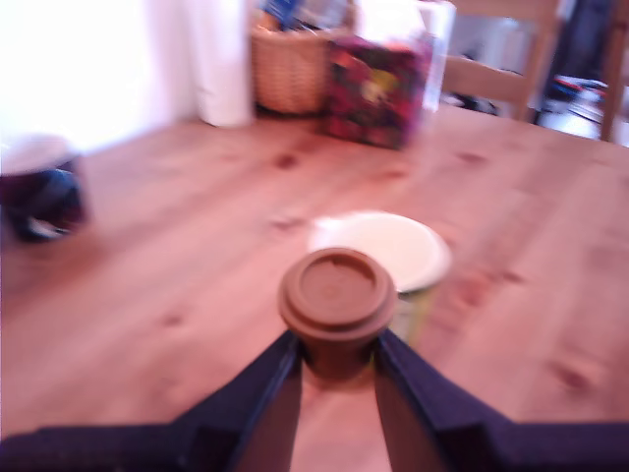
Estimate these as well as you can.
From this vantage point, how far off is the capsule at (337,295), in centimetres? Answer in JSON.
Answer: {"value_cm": 11.2}
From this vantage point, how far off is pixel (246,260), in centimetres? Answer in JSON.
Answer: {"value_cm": 39.7}
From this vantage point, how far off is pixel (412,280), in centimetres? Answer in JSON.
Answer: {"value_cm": 26.4}
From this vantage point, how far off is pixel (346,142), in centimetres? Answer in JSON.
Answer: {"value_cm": 59.4}
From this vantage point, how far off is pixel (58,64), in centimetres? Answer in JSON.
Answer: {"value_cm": 50.4}
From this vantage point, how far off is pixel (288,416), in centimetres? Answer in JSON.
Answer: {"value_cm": 10.4}
